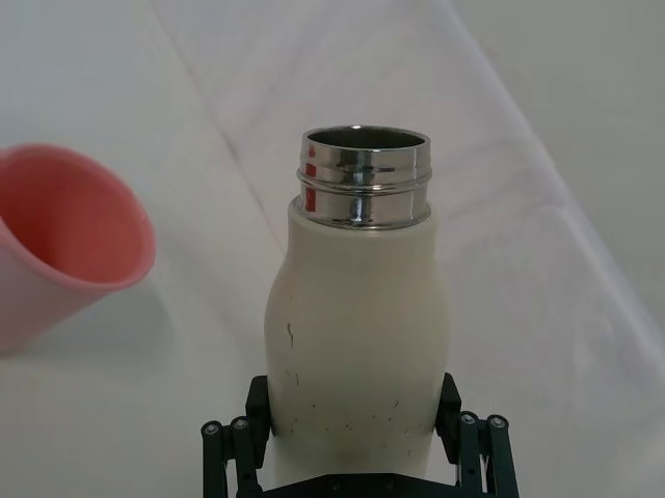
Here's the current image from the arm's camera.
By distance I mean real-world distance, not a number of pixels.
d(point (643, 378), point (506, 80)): 31.2 cm.
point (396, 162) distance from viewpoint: 11.0 cm.
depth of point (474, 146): 40.8 cm.
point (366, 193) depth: 11.1 cm.
